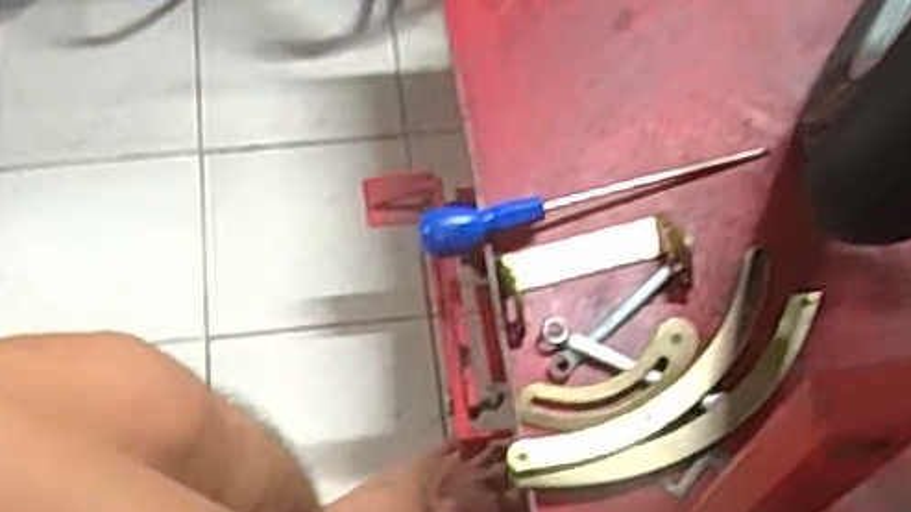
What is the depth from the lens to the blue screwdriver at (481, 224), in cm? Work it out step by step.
Opposite edges: (421, 237), (768, 150)
Real size across the line of sight ≈ 26.7 cm
Apparent size = sqrt((768 - 421)^2 + (237 - 150)^2) = 358 px
Focal length ≈ 1030 px
Depth = focal length * real size / apparent size = 1030 * 26.7 / 358 = 76.8 cm
